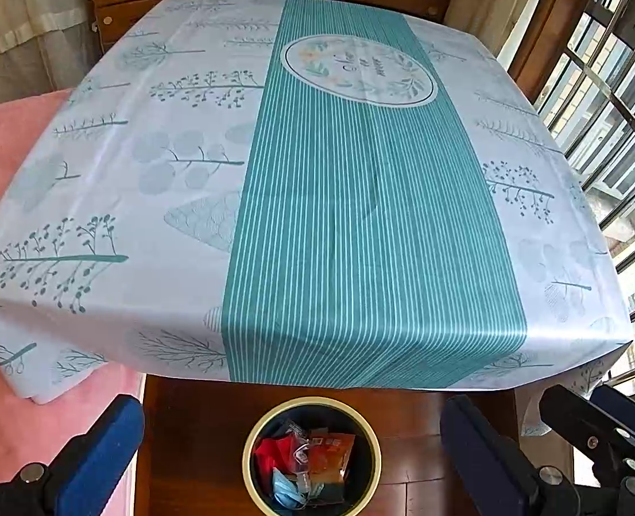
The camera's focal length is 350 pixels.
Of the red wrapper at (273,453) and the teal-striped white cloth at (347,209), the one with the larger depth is the red wrapper.
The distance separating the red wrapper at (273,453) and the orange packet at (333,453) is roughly 12.1 centimeters.
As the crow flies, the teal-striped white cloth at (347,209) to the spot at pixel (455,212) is 9.9 centimeters.
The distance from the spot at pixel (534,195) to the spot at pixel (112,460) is 41.4 centimeters.
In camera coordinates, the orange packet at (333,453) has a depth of 59.7 centimeters.
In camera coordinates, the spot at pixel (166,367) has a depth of 27.4 centimeters.
